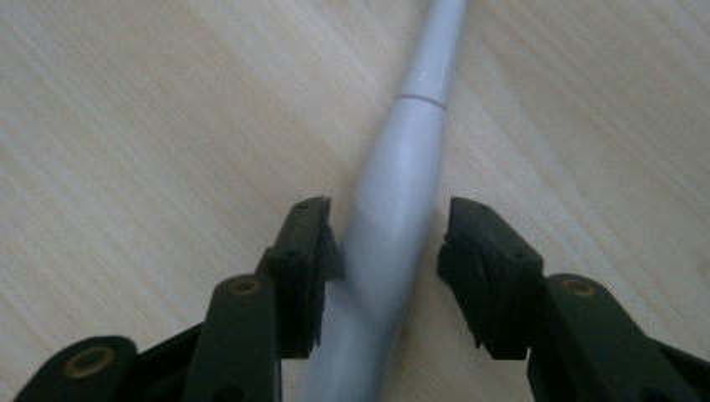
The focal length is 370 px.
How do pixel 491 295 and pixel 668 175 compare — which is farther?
pixel 668 175

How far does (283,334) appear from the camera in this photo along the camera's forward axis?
0.234 ft

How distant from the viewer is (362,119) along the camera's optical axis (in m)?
0.127

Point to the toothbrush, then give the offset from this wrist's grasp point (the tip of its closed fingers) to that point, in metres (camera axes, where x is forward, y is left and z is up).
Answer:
(402, 168), offset (-0.020, -0.003, 0.015)

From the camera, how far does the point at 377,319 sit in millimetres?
95

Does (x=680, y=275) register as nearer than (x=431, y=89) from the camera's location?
No

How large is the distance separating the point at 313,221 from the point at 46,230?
0.113 metres

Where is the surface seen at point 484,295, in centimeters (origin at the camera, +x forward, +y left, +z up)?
(7.6, -2.7, -2.0)

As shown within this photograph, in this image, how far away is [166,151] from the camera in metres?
0.130

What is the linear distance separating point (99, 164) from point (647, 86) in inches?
7.66

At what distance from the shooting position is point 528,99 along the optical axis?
0.125 m

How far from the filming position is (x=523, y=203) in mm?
126

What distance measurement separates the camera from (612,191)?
0.409 ft

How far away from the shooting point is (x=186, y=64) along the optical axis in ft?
0.424

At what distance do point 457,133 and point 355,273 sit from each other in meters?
0.064

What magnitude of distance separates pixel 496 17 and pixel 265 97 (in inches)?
3.35

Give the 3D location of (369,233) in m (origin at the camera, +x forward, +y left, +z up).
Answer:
(0.093, -0.004, -0.008)
